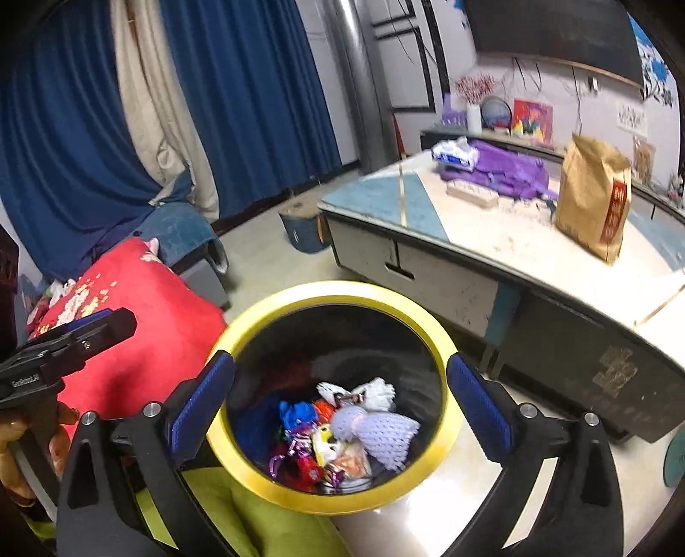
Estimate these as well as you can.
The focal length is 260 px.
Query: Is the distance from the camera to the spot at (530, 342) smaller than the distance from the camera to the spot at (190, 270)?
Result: yes
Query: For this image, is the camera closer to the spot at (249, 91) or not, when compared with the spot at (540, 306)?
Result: no
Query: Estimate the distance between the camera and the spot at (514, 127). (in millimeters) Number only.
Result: 1250
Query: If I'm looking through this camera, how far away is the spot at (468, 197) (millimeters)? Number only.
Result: 636
